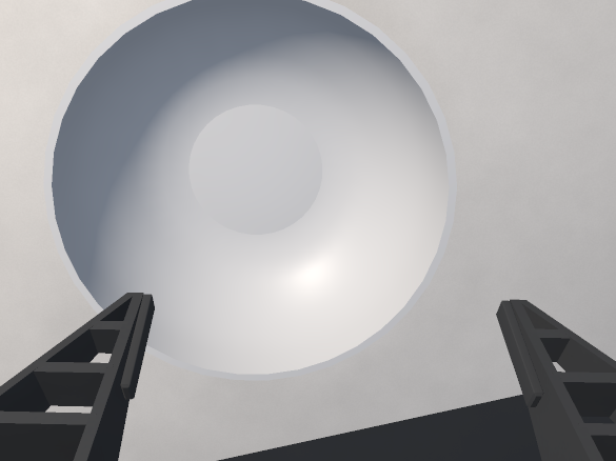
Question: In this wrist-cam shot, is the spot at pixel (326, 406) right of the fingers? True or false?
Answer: true

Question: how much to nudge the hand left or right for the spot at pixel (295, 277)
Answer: Roughly 0.2 inches to the left.

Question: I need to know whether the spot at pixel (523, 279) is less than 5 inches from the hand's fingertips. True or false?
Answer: false

